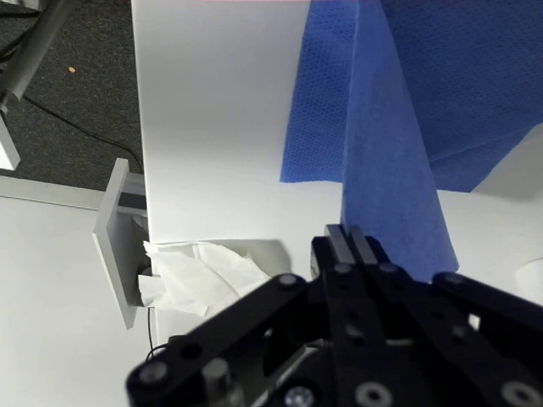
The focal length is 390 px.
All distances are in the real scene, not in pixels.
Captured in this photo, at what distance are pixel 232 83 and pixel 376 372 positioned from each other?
247mm

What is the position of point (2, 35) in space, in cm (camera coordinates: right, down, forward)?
(-75.3, -47.0, 107.7)

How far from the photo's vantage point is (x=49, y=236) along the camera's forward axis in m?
1.853

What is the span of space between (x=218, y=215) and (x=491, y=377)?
379 millimetres

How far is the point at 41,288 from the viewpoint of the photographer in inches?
67.80

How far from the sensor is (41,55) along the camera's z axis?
2.197 ft

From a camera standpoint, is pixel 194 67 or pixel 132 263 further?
pixel 132 263

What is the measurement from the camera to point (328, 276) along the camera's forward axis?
0.120 m

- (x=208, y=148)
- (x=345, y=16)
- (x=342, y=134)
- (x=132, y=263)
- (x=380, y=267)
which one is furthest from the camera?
(x=132, y=263)

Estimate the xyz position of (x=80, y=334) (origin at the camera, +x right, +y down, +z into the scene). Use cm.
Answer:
(-81.9, 56.2, 165.4)

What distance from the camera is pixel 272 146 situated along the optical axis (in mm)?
340

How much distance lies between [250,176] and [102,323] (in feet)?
5.252

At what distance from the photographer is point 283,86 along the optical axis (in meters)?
0.286

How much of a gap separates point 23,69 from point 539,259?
810 mm

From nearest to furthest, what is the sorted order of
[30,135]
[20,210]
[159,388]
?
[159,388] < [30,135] < [20,210]

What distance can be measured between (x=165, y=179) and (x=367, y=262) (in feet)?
0.963

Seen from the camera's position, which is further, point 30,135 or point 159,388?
point 30,135

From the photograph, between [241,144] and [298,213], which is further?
[298,213]

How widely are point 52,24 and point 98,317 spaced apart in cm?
134.7

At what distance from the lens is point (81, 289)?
175.1 cm

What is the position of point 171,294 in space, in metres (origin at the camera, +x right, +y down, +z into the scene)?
(-0.162, 0.149, 0.628)

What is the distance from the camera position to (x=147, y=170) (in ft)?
1.239

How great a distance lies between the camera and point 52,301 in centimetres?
170.4
